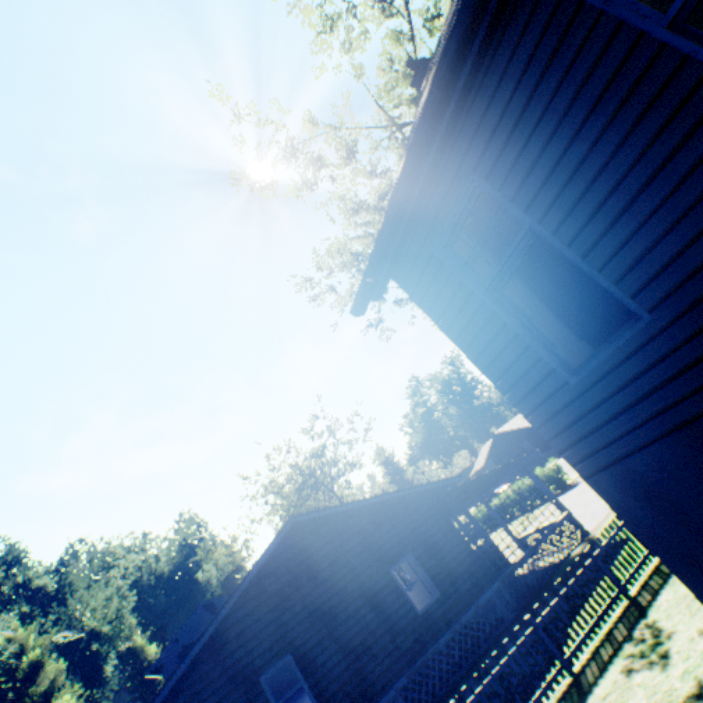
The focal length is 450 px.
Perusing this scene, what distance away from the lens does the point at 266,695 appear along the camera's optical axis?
40.7 feet

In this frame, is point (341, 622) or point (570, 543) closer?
point (341, 622)

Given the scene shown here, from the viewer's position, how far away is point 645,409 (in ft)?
13.2

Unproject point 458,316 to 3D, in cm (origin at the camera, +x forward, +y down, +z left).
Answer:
(531, -41, -125)

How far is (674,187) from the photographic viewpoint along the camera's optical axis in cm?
325

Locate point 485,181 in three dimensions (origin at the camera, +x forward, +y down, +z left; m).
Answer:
(4.35, -1.64, -1.28)

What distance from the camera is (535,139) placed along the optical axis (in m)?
3.84

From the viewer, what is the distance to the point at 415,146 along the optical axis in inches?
169

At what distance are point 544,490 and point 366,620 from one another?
899 centimetres

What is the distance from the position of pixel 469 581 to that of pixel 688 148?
15662 millimetres

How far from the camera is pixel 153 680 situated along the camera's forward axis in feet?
202

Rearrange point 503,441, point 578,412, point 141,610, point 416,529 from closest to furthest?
point 578,412 → point 416,529 → point 503,441 → point 141,610

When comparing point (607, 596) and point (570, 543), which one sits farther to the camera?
point (570, 543)

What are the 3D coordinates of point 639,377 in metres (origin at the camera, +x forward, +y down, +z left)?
(3.96, 0.22, -2.47)

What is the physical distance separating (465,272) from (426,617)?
1355 cm

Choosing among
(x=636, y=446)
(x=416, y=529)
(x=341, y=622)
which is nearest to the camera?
(x=636, y=446)

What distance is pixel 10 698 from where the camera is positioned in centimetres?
2998

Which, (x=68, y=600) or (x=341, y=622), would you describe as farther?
(x=68, y=600)

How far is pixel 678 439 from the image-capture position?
3917 millimetres

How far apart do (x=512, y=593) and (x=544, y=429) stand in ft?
44.8

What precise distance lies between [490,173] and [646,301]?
5.77 feet

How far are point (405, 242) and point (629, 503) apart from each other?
3.62 m

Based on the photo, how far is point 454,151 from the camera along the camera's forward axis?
448 cm
